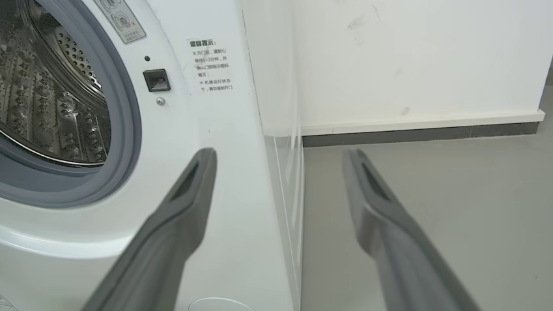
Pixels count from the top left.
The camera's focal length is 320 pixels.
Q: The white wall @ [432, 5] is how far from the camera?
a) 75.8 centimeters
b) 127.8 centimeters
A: a
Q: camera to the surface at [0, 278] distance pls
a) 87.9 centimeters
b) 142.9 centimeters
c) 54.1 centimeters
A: c
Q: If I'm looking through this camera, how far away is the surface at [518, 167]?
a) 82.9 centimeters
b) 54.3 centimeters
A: a
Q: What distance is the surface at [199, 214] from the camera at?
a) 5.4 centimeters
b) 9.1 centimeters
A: b
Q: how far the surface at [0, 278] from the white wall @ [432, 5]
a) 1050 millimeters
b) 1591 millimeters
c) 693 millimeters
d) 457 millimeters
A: a
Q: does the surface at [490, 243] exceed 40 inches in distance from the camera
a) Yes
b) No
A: b
